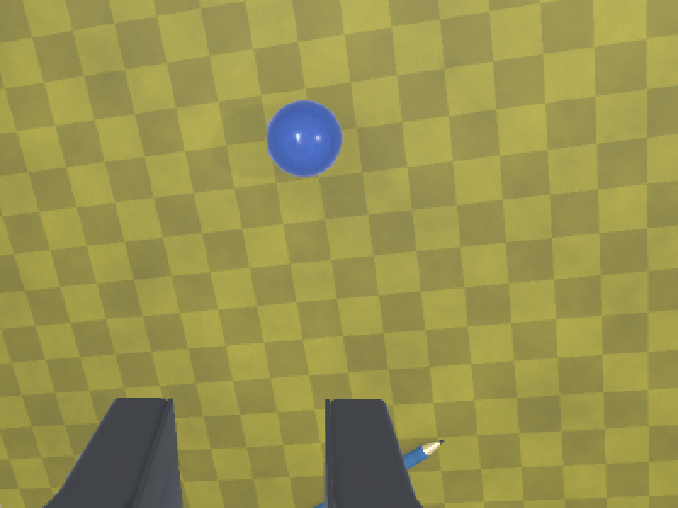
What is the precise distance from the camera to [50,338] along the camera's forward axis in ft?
1.524

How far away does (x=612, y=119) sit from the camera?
38.3 cm

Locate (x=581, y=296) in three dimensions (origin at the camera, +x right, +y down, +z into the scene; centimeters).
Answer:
(14.6, 2.6, 41.9)

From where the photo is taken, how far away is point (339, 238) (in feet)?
1.380

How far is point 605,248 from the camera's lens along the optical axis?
0.408m

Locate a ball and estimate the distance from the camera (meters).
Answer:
[305, 138], 0.359 meters

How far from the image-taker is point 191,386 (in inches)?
18.35

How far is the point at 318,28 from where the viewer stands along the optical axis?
380 millimetres

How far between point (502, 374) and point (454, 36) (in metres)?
0.211

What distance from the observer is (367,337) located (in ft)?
1.447

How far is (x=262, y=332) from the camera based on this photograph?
447 mm

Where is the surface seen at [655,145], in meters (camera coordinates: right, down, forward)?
(0.175, -0.061, 0.386)
